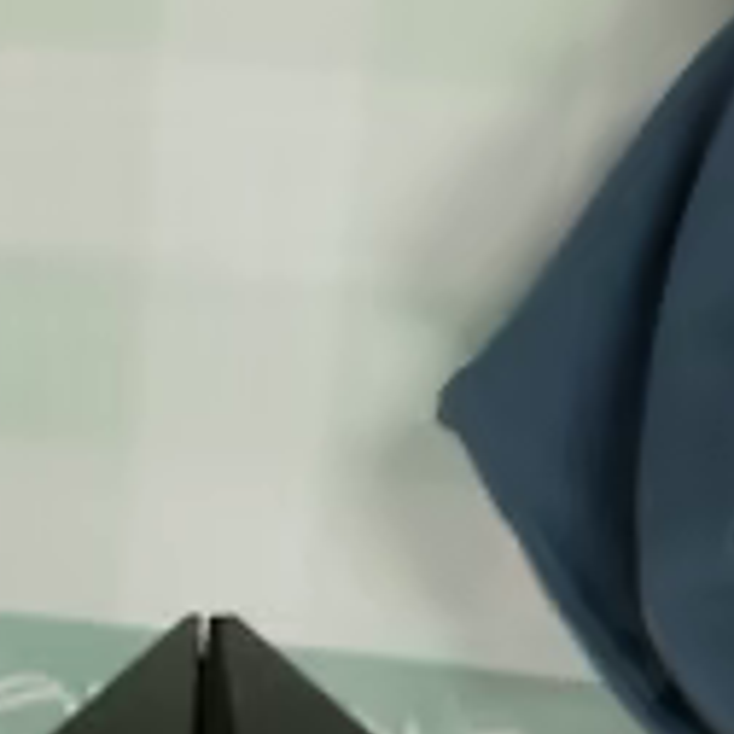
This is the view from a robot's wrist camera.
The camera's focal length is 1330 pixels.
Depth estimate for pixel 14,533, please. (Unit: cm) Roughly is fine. Approximately 29 cm.
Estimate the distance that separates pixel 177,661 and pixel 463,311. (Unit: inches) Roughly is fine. Just about 5 in.
